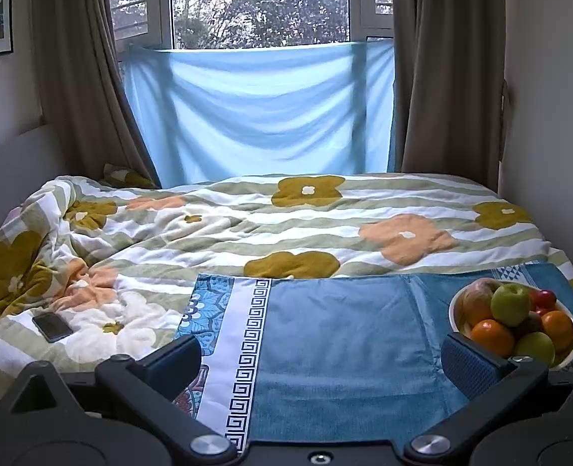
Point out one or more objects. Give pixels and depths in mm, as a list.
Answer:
- bowl [571, 354]: 363 mm
- flowered quilt [277, 226]: 1245 mm
- phone [52, 326]: 827 mm

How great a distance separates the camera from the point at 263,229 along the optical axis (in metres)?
1.241

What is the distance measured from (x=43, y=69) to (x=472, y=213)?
80.63 inches

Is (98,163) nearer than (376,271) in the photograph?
No

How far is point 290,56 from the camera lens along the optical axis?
5.371ft

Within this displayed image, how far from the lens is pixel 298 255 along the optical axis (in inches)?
41.63

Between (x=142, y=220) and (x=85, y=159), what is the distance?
77.7 centimetres

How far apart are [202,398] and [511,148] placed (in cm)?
163.1

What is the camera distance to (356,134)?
1803 mm

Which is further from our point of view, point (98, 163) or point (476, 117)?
point (98, 163)

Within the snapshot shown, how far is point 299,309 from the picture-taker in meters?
0.562

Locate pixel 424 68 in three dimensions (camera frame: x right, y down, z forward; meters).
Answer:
(0.588, -0.732, 1.446)

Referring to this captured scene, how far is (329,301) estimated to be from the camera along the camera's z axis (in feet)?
1.882

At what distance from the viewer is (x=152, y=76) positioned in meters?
1.670

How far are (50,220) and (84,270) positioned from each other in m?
0.194

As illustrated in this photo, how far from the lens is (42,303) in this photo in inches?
35.56

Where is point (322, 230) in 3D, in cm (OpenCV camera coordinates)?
(11.4, -0.9, 117.5)

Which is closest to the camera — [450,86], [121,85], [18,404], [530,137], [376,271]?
[18,404]
